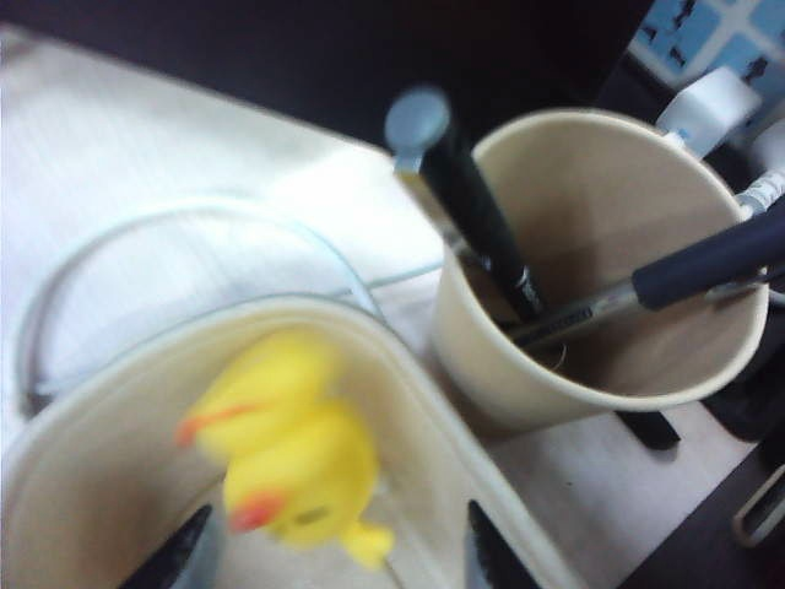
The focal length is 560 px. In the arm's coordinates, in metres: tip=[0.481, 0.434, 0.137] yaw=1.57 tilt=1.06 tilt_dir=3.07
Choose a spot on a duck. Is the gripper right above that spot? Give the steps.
Duck: pixel (288, 448)
Where the gripper would land: (338, 543)
Error right in the image ≈ -0.015 m
Error up in the image ≈ 0.023 m
Image right, in the arm's axes = (cos(yaw), sin(yaw)) = (cos(1.57), sin(1.57)) = (0.001, 1.000)
Image up, in the arm's axes = (-sin(yaw), cos(yaw)) = (-1.000, 0.001)
Move = error right × image right + error up × image up = -0.015 × (0.001, 1.000) + 0.023 × (-1.000, 0.001) = (-0.023, -0.015) m
Target = tip + move = (0.481, 0.434) + (-0.023, -0.015) = (0.458, 0.419) m
Length of the move = √((-0.023)² + (-0.015)²) = 0.027 m
Lined up (within 0.02 m)? 0.027 ≥ 0.02, so no
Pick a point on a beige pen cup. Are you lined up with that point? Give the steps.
Beige pen cup: pixel (589, 263)
Where the gripper would land: (338, 543)
Error right in the image ≈ 0.067 m
Error up in the image ≈ 0.075 m
Image right, in the arm's axes = (cos(yaw), sin(yaw)) = (cos(1.57), sin(1.57)) = (0.001, 1.000)
Image up, in the arm's axes = (-sin(yaw), cos(yaw)) = (-1.000, 0.001)
Move = error right × image right + error up × image up = 0.067 × (0.001, 1.000) + 0.075 × (-1.000, 0.001) = (-0.075, 0.067) m
Target = tip + move = (0.481, 0.434) + (-0.075, 0.067) = (0.406, 0.501) m
Length of the move = √((-0.075)² + 0.067²) = 0.101 m
Lined up (within 0.02 m)? 0.101 ≥ 0.02, so no
